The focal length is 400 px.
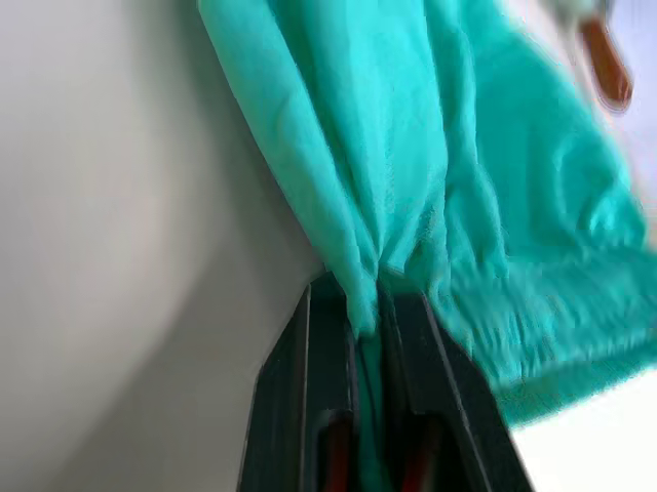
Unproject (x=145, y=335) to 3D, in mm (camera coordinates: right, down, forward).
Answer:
(-34, 18, 75)

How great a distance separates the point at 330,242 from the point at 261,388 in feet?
0.097

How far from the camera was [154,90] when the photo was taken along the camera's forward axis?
0.090 metres

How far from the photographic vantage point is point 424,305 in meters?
0.071

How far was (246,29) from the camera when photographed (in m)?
0.087

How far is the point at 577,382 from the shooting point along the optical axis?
4.32 inches

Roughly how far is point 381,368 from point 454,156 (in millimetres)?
88

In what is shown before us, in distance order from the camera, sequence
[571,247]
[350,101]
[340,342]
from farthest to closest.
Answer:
[571,247] → [350,101] → [340,342]

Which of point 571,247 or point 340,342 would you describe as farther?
point 571,247

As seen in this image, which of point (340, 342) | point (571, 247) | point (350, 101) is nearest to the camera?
point (340, 342)

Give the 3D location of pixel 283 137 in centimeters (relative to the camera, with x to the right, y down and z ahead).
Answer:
(-0.9, -2.2, 8.3)

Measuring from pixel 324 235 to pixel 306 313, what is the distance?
0.017m

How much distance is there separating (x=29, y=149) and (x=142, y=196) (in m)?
0.021

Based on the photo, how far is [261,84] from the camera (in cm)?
8.5

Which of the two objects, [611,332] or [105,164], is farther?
[611,332]

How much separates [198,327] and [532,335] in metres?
0.087

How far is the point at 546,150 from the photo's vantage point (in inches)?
5.77

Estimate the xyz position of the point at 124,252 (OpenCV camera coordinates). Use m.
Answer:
(-0.040, 0.002, 0.078)

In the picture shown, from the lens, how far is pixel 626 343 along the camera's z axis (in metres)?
0.116

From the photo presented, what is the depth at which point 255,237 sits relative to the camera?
0.305ft

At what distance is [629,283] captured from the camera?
0.132m

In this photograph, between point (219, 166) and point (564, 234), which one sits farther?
point (564, 234)

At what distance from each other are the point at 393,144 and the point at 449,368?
0.208 ft
